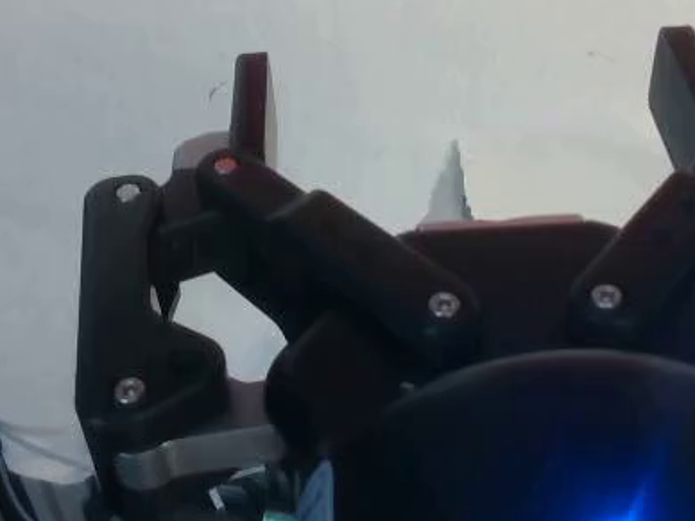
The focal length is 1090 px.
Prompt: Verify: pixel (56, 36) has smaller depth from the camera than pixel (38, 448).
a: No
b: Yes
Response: b: Yes

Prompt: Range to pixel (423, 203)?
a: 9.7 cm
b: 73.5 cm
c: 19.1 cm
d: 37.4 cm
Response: b: 73.5 cm

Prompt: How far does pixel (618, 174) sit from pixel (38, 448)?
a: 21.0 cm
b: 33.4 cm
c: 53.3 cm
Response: c: 53.3 cm

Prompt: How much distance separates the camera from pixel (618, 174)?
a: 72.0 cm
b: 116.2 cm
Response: a: 72.0 cm

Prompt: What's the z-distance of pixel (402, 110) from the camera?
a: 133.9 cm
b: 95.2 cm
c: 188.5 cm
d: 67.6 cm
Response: d: 67.6 cm

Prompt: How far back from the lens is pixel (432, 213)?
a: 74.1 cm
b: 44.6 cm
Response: a: 74.1 cm

